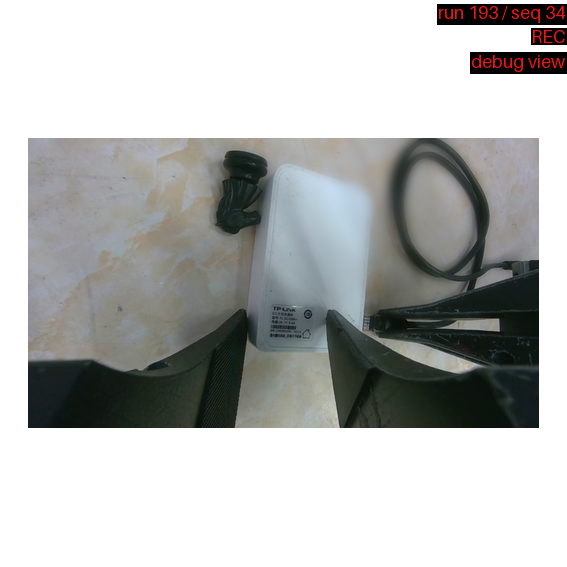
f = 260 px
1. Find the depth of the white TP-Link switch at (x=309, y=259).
5.8 in
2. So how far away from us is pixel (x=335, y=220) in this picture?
6.1 in
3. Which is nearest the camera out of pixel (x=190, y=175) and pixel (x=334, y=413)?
Pixel (x=190, y=175)
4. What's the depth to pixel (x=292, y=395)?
6.6 in
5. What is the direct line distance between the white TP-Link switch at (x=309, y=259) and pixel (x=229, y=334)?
2.6 in
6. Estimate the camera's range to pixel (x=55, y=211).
4.6 in
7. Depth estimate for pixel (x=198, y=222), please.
5.6 in
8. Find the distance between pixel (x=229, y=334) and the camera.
4.1 in
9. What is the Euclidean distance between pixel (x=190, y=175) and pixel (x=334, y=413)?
7.0 in
